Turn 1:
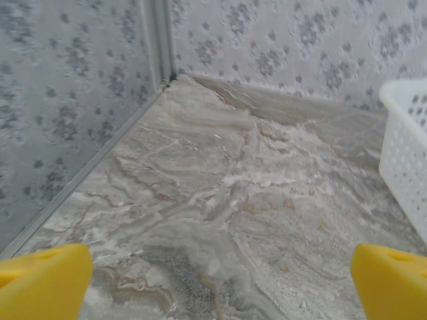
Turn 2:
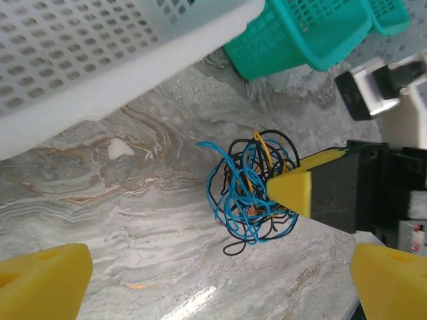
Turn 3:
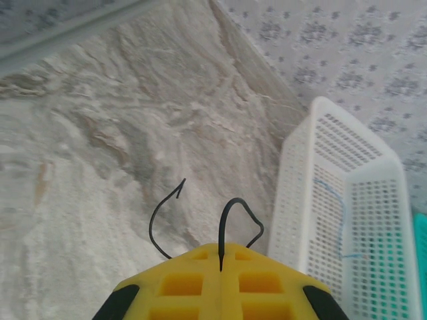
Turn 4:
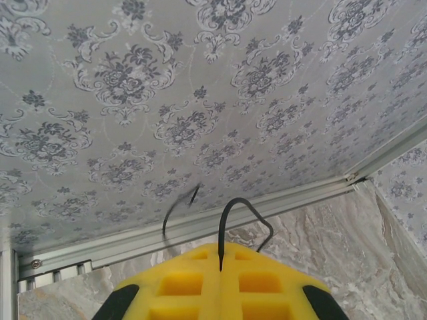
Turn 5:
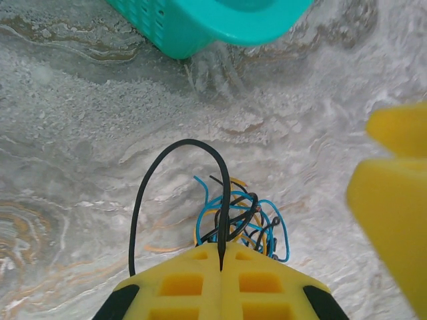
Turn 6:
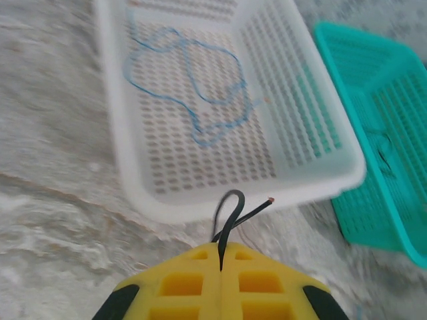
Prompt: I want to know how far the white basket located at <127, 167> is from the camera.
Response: 18.4 centimeters.

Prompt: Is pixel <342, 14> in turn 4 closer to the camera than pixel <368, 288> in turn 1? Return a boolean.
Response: False

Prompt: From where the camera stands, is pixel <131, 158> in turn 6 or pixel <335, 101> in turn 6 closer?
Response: Pixel <131, 158> in turn 6.

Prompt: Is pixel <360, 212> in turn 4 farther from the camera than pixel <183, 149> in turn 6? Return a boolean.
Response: True

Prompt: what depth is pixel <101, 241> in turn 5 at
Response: 16.9 centimeters.

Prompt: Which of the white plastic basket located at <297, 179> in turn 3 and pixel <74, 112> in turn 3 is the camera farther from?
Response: The white plastic basket located at <297, 179> in turn 3.

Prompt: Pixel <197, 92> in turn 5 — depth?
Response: 20.5 centimeters.

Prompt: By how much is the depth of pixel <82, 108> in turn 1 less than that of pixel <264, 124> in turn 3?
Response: 12.7 centimeters.

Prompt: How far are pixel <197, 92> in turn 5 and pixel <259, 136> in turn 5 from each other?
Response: 6.3 centimeters.

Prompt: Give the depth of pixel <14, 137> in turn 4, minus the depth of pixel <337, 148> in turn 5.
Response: -6.6 centimeters.

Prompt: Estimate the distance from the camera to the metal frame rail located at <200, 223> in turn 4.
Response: 45.0 centimeters.

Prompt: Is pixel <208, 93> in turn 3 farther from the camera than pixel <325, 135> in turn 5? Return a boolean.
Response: True

